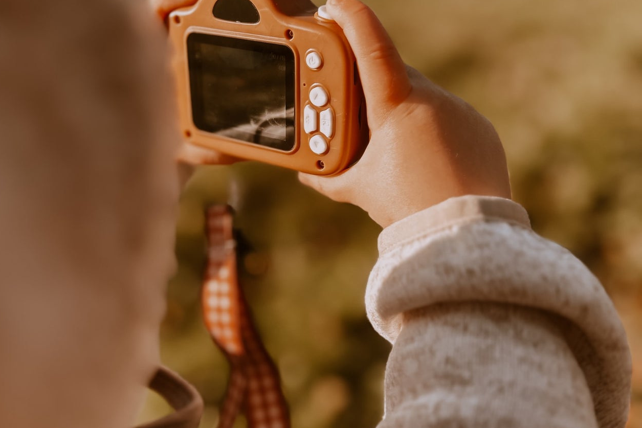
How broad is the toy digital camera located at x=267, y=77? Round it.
That'd be about 8 cm.
